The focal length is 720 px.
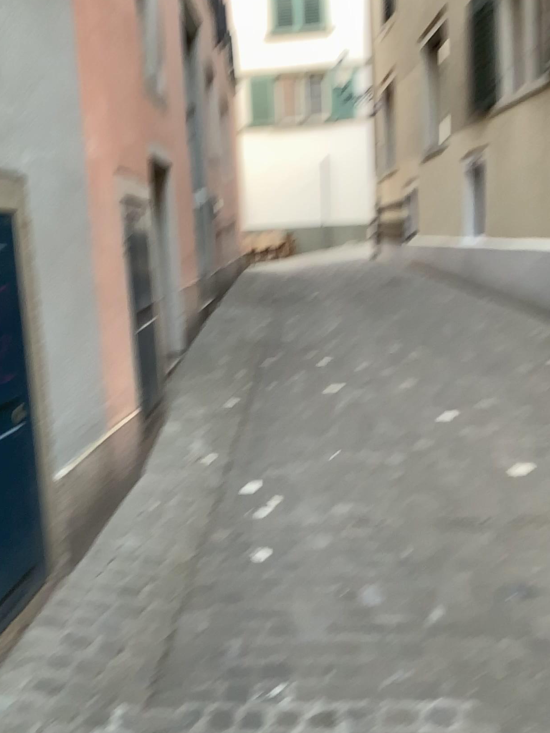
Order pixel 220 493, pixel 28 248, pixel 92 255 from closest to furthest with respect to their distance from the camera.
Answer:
1. pixel 28 248
2. pixel 92 255
3. pixel 220 493

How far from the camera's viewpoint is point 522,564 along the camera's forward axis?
2677 mm

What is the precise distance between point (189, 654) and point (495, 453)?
207 centimetres

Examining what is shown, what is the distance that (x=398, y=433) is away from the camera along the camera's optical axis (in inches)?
162

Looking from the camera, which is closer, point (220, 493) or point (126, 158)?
point (220, 493)

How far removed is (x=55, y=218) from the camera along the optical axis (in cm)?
264

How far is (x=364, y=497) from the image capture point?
332 centimetres

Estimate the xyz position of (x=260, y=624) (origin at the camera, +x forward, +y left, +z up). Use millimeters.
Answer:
(2409, 49, -861)

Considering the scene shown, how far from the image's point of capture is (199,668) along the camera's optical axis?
2207 millimetres

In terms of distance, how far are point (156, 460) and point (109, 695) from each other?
178 centimetres

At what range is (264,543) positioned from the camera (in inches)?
116

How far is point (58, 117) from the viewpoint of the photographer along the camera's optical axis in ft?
8.81

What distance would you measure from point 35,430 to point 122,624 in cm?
71

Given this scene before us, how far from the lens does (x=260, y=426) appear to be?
438 cm

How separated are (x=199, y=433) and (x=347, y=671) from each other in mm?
2255

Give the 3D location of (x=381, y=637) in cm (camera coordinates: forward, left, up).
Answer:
(230, -34, -86)

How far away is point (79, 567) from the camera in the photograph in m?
2.69

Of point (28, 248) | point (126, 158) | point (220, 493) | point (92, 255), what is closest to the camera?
point (28, 248)

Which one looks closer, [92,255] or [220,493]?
[92,255]

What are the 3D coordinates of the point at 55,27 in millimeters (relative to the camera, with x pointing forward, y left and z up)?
(2655, 818, 1266)

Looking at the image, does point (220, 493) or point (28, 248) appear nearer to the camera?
point (28, 248)

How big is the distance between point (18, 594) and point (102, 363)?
1106 millimetres

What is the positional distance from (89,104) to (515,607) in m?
2.50
